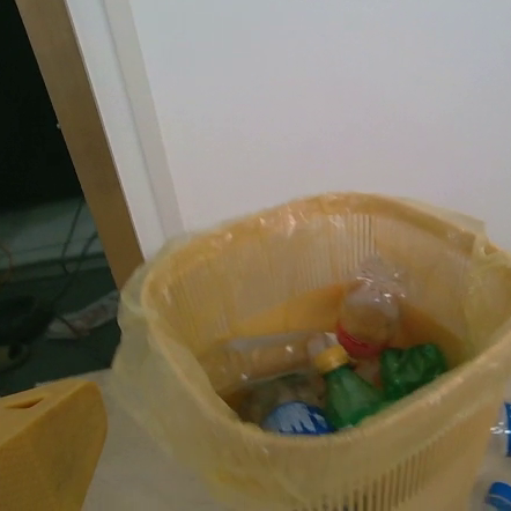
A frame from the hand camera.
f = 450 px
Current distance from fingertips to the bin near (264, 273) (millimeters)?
350 millimeters
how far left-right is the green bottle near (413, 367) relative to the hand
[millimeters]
84 millimeters to the right
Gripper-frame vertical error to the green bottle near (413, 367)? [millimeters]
226 millimeters down
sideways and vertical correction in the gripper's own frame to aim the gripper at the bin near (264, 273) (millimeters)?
58 millimeters to the left, 158 millimeters down
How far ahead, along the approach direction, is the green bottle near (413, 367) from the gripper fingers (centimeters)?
25.2 centimeters
